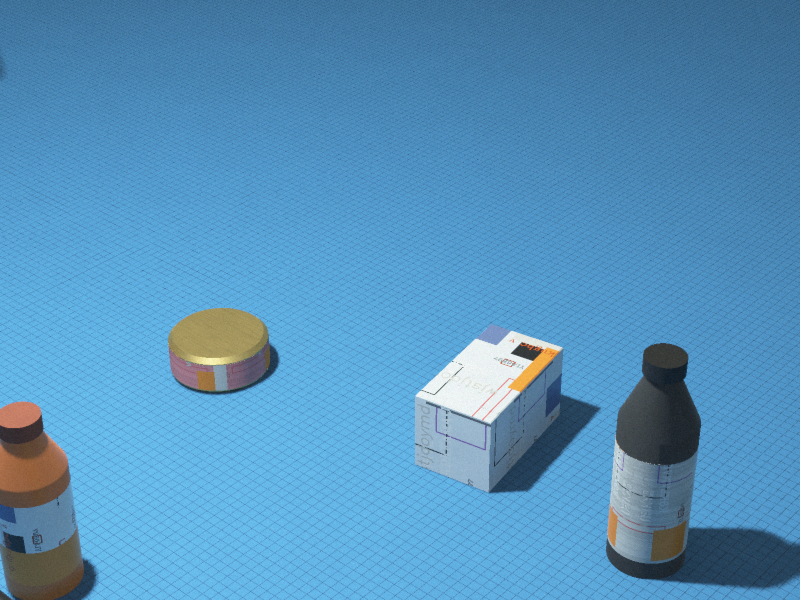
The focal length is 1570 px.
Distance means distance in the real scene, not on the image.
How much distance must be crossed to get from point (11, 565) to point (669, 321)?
621 millimetres

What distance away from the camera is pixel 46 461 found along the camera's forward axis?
1058 millimetres

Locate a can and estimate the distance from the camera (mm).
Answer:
(219, 350), 1307 mm

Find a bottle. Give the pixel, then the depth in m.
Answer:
[654, 469], 1.068 m

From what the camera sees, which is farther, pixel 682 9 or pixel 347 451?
pixel 682 9

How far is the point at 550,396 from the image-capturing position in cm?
125.7

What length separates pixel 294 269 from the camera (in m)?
1.484

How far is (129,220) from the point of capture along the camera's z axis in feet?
5.134

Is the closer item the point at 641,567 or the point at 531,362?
the point at 641,567

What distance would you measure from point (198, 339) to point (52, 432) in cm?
14.3

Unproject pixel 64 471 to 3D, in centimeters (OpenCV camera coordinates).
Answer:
(-22.8, 11.7, 106.9)

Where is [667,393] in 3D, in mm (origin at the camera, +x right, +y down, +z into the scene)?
(179, 62, 1051)

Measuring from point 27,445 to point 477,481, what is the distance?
34.6cm

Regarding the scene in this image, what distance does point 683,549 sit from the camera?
3.683 ft

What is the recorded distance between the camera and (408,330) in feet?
4.576

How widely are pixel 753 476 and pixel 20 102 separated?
38.73 inches

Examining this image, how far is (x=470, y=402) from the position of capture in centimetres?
118.8

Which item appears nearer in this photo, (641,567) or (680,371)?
(680,371)

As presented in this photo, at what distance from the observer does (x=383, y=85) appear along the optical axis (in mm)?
1833
